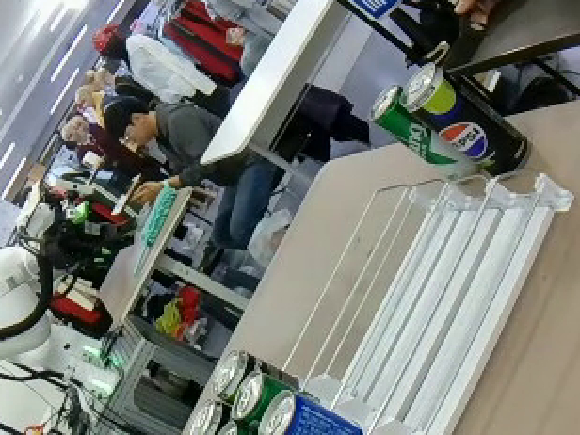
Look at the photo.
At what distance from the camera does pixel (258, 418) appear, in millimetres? 597 mm
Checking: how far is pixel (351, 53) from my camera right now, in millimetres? 4464 mm
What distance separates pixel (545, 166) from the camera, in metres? 0.655 m
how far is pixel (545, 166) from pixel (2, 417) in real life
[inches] 119.9 in
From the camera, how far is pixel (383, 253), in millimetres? 863 mm
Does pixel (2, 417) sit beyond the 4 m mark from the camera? no
